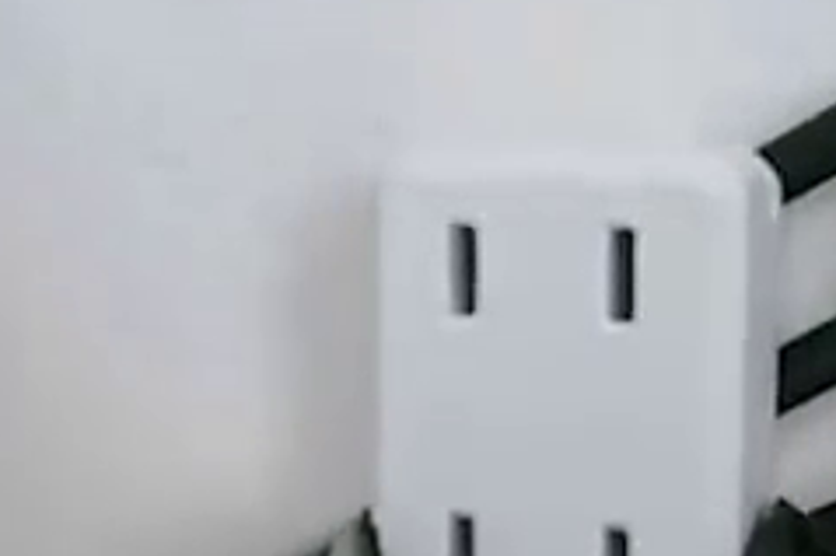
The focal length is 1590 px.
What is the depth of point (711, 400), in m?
0.12
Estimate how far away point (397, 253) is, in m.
0.12
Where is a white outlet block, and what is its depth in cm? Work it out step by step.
Position in the image: (568, 358)
Edge pixels: (376, 500), (760, 509)
Size in the image = √((760 − 376)² + (509 − 500)²) = 384 px
Actual size ≈ 3.0 cm
Depth = focal length × actual size ÷ size in the image = 1590 × 3.0 ÷ 384 = 12.4 cm
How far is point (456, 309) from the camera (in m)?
0.12
